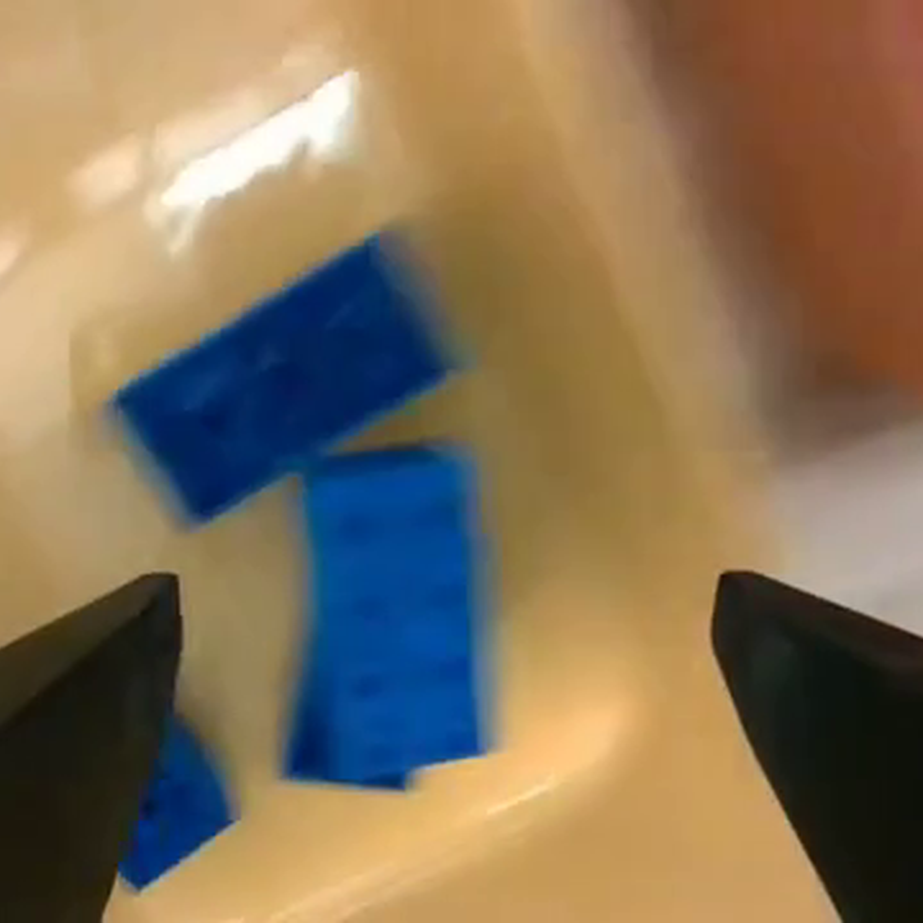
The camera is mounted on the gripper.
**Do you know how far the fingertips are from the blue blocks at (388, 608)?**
Looks like 0.055 m.

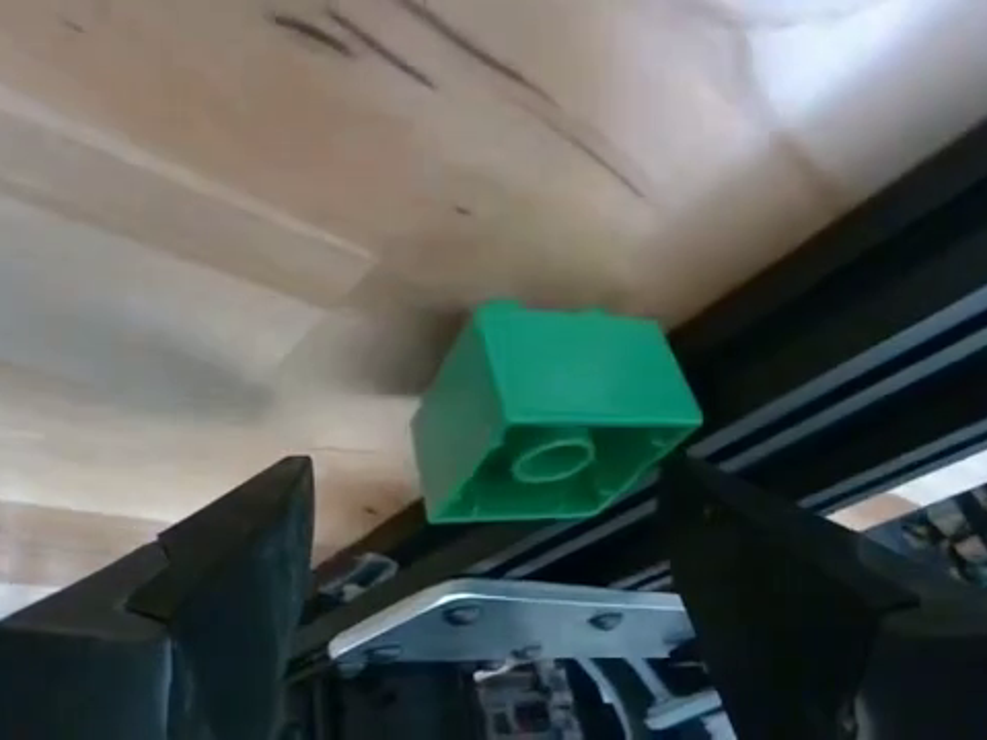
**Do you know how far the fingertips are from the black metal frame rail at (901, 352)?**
Looks like 0.068 m.

